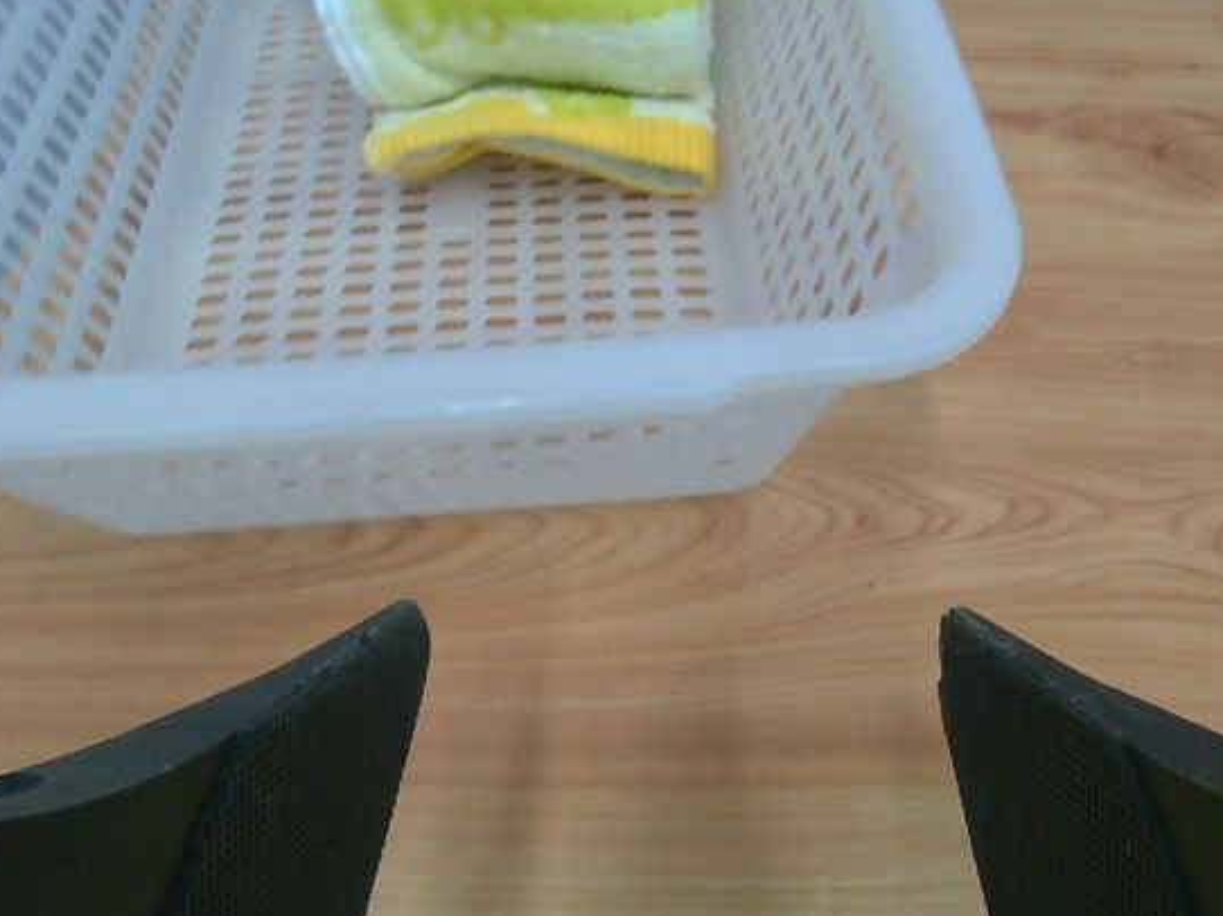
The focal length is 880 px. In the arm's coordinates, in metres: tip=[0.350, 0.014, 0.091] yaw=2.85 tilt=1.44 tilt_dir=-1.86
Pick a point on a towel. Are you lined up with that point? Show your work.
Towel: pixel (567, 68)
Spot straight below the gripper: (681, 784)
Error right in the image ≈ -0.040 m
Error up in the image ≈ 0.225 m
Image right, in the arm's axes = (cos(yaw), sin(yaw)) = (cos(2.85), sin(2.85)) = (-0.958, 0.287)
Image up, in the arm's axes = (-sin(yaw), cos(yaw)) = (-0.287, -0.958)
Move = error right × image right + error up × image up = -0.040 × (-0.958, 0.287) + 0.225 × (-0.287, -0.958) = (-0.026, -0.227) m
New position = tip + move = (0.350, 0.014) + (-0.026, -0.227) = (0.324, -0.213) m
Length of the move = √((-0.026)² + (-0.227)²) = 0.228 m
Lined up (within 0.02 m)? 0.228 ≥ 0.02, so no
